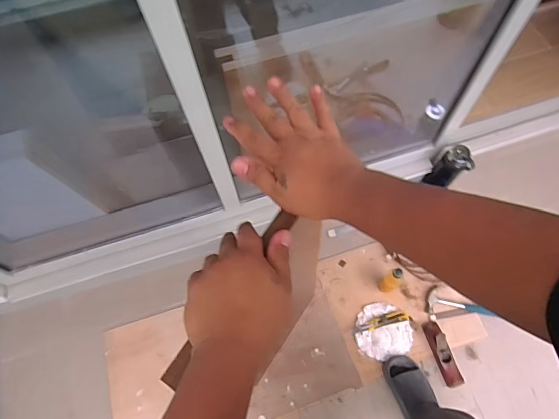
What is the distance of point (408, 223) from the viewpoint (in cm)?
32.8

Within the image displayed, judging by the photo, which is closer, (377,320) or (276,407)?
(276,407)

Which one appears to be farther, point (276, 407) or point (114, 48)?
point (114, 48)

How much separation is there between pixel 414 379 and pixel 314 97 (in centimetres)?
100.0

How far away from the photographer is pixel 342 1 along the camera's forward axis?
181.5 cm

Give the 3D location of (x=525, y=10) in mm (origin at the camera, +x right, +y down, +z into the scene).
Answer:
(505, -409, 802)

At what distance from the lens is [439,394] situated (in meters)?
1.181

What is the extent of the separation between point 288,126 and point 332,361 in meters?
0.714

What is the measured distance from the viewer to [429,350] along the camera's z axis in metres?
1.212

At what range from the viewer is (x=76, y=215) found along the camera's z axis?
1.407 m

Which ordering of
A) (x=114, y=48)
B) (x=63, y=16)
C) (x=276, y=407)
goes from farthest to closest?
1. (x=114, y=48)
2. (x=63, y=16)
3. (x=276, y=407)

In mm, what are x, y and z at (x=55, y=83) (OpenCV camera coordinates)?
(-635, -358, 1108)

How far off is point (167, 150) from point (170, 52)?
534mm

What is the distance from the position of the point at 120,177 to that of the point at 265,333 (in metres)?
0.930

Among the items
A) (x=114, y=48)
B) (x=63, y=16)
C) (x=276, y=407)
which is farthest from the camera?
(x=114, y=48)

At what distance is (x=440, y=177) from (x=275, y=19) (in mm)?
962

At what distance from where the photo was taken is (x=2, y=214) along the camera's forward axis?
1.174 metres

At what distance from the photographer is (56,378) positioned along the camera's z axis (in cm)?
122.8

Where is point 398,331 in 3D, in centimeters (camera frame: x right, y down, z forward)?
(37.6, 38.5, 123.1)

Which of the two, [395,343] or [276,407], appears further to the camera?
[395,343]

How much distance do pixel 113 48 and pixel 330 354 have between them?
107.5 cm

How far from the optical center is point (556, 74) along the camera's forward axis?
4.933ft

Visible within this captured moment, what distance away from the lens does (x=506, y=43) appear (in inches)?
34.77
